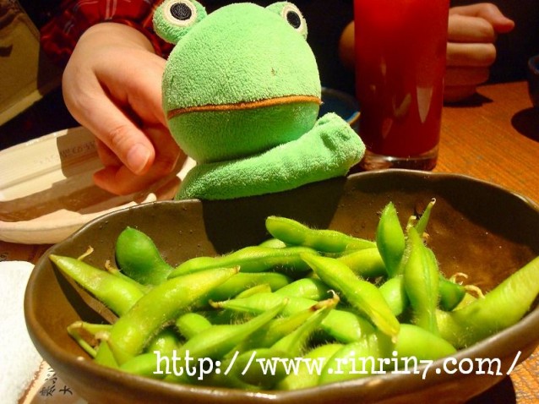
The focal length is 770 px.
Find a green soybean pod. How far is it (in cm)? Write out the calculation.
Position in the image: (329, 324)
Edge pixels: (215, 303), (373, 330)
Size in the image = sqrt((373 - 215)^2 + (330 - 303)^2) = 160 px
True size ≈ 5.3 cm
Depth = focal length * true size / size in the image = 770 * 5.3 / 160 = 25.5 cm
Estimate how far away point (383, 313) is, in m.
0.244
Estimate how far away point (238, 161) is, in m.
0.301
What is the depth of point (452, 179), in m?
0.306
